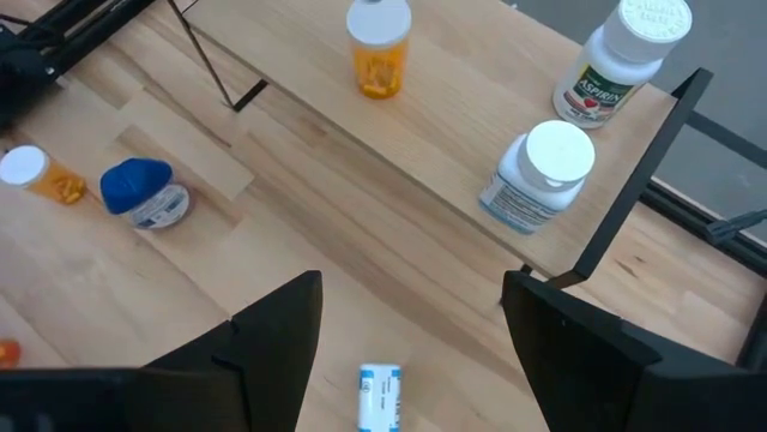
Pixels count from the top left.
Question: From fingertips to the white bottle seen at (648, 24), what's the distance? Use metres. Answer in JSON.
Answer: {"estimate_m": 0.238}

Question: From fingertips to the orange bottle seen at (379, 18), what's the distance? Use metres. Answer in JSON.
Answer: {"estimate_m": 0.223}

